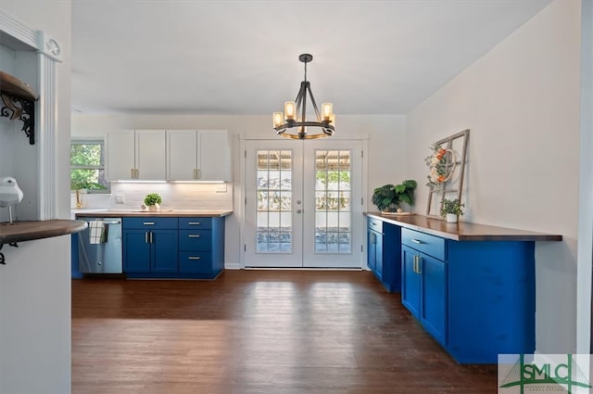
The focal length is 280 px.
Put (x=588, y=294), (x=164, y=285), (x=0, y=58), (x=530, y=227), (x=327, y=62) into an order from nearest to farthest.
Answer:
(x=0, y=58)
(x=588, y=294)
(x=530, y=227)
(x=327, y=62)
(x=164, y=285)

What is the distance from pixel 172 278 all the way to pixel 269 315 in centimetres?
188

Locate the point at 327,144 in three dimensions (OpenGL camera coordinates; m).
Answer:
(0.49, 0.83, -4.47)

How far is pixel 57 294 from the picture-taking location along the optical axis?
139 cm

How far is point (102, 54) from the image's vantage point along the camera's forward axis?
8.54ft

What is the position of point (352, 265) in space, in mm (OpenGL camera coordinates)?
(885, -1083, -4465)

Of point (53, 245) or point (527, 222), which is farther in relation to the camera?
point (527, 222)

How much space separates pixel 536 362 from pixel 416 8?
2556 mm

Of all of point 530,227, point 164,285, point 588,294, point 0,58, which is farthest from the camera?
point 164,285

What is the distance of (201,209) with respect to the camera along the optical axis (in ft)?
14.8

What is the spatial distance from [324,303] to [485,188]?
6.31ft

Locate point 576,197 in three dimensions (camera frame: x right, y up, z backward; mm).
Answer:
(1668, 0, -1683)

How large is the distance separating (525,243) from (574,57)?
1.18 metres

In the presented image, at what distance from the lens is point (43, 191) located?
1303mm

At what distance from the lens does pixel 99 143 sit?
456 centimetres

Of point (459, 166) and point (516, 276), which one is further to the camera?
point (459, 166)

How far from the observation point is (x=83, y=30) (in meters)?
2.22

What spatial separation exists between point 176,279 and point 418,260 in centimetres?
315

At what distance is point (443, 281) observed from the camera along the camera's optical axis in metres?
2.03

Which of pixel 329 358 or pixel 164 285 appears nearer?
pixel 329 358

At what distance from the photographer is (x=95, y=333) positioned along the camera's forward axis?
7.91 ft

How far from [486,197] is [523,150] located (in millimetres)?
543

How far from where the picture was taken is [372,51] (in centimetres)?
252
